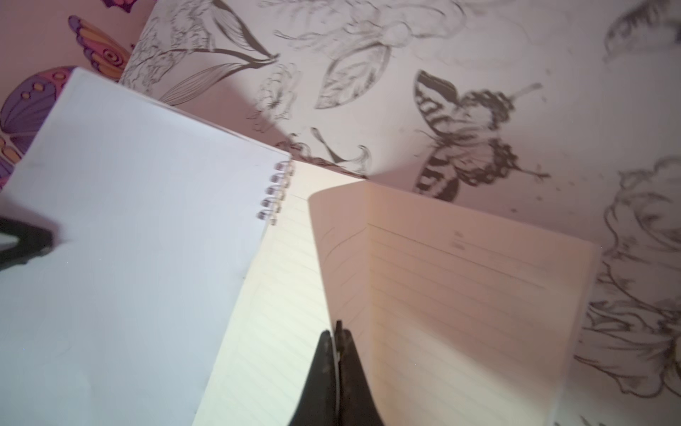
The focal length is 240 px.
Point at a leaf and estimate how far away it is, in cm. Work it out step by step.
Position in the image: (355, 71)
Edge pixels: (319, 94), (390, 53)
Apparent size = sqrt((390 - 319)^2 + (94 - 53)^2) = 82 px
Actual size ≈ 6.0 cm
Distance = focal length * actual size / apparent size = 240 * 6.0 / 82 = 17.6 cm
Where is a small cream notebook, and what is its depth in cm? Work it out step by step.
Position in the image: (455, 289)
Edge pixels: (241, 292), (562, 381)
Apparent size = sqrt((562 - 241)^2 + (381 - 292)^2) = 333 px
Actual size ≈ 18.8 cm
Distance = focal length * actual size / apparent size = 240 * 18.8 / 333 = 13.5 cm
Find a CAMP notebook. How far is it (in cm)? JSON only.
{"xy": [145, 187], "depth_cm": 18.1}
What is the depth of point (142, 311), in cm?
17.6
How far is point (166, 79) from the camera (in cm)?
32.3
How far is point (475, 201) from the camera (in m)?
0.134
